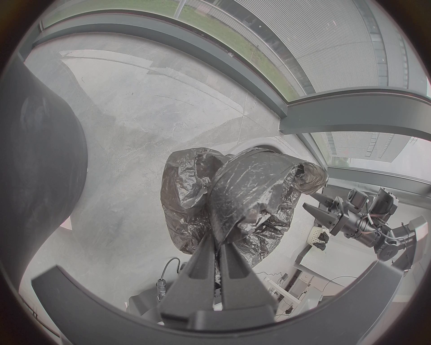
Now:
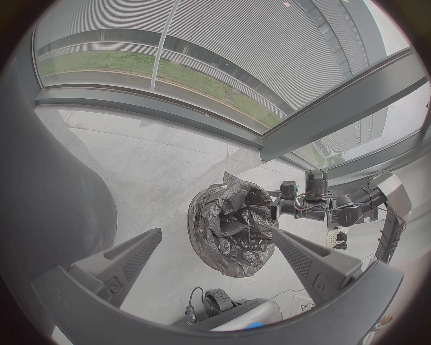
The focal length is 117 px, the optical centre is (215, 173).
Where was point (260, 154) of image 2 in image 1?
[279, 123]
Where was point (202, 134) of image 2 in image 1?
[218, 76]
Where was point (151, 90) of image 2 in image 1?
[165, 15]
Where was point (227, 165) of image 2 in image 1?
[241, 122]
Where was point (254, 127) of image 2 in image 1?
[282, 90]
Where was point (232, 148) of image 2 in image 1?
[251, 105]
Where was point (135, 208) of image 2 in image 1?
[110, 153]
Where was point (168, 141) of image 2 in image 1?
[172, 73]
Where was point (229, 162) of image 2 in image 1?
[244, 119]
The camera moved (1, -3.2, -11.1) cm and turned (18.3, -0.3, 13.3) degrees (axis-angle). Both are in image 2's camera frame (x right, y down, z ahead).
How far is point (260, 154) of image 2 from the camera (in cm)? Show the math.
Match in image 1: (279, 123)
Lens distortion: too large to triangulate
Depth ≈ 74.4 cm
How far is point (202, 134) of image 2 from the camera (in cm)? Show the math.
Match in image 1: (218, 76)
Lens distortion: too large to triangulate
Depth ≈ 55.8 cm
